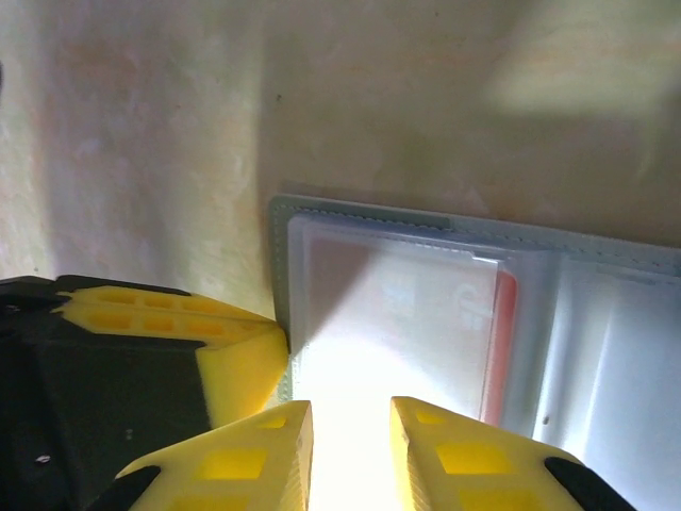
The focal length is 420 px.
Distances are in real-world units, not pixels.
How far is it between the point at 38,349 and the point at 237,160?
0.08 metres

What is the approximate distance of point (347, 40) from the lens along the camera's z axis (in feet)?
0.34

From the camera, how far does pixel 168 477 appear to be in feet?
0.20

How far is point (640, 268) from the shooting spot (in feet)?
0.24

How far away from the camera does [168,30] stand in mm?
143

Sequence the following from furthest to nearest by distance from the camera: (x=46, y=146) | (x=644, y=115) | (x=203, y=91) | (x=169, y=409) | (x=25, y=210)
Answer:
1. (x=25, y=210)
2. (x=46, y=146)
3. (x=203, y=91)
4. (x=169, y=409)
5. (x=644, y=115)

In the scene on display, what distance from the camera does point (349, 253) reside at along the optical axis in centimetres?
10.7

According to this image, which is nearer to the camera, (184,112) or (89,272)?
(184,112)

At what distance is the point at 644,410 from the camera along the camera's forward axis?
7.7 centimetres

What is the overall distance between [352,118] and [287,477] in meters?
0.09

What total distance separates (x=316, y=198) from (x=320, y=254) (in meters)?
0.02

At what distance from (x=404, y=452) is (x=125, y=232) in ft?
0.58

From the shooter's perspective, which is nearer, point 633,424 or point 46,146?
point 633,424

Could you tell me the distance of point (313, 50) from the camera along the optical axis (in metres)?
0.11

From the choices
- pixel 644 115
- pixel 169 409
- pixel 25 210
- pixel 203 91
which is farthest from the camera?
pixel 25 210

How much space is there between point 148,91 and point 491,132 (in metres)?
0.13

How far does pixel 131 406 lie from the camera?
0.317ft

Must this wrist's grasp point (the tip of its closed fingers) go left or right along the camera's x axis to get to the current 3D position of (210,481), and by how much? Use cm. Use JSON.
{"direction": "left", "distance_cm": 2.1}

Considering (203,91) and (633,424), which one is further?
(203,91)

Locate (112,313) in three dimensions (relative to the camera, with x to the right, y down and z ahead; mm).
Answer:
(-63, 16, 111)

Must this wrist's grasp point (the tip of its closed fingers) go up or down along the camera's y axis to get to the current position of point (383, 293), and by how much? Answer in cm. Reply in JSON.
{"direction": "up", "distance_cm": 2.7}

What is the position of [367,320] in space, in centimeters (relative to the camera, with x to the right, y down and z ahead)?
(0.6, 1.7, 10.9)

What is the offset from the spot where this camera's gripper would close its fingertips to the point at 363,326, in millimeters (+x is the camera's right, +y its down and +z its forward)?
(4, -18, 18)

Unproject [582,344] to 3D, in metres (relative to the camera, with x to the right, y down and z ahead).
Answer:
(0.047, 0.017, 0.080)

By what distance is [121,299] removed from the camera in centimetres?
12.6

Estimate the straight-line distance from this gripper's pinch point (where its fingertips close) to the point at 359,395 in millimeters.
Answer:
27
